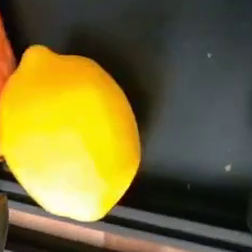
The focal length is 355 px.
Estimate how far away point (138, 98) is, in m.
0.149
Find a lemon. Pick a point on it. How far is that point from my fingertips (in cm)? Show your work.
Where the fingertips would meet: pixel (134, 208), depth ≈ 10.9 cm
Lemon: pixel (71, 146), depth ≈ 12.6 cm
Ahead = object depth − fingertip depth = 12.6 − 10.9 = 1.7 cm
Right of the fingertips ≈ -2.1 cm
Down from the fingertips ≈ -1.9 cm
Distance = √(ahead² + right² + down²) = √(1.7² + (-2.1)² + (-1.9)²) = 3.3 cm
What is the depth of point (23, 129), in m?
0.128
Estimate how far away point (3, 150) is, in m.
0.139
